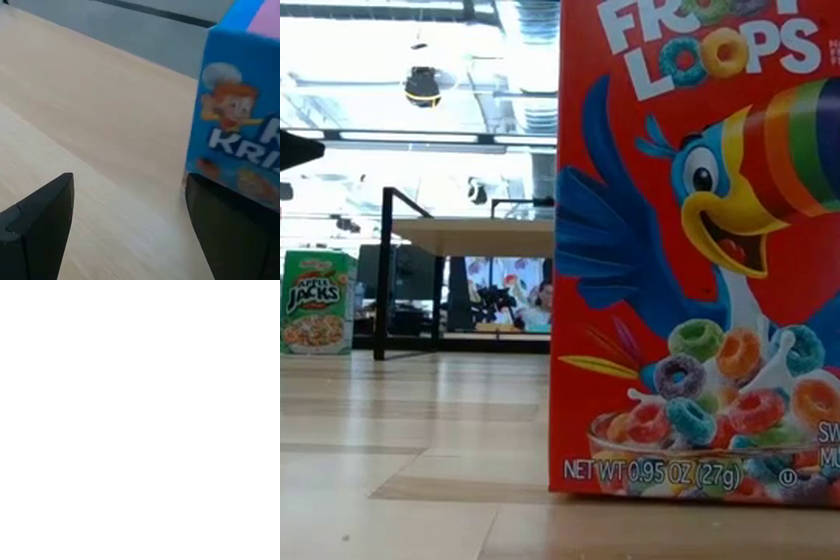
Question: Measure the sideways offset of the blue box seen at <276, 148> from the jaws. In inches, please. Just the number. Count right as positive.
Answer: 1.4

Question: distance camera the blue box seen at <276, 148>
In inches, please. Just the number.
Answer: 2.7

